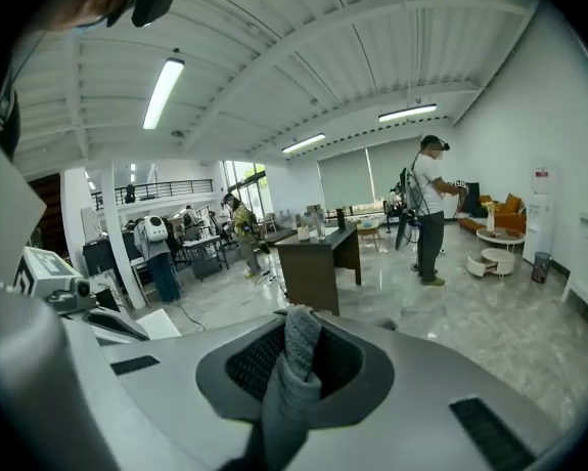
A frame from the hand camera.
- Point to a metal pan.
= not in this picture
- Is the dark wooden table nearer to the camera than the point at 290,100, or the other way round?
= dark wooden table
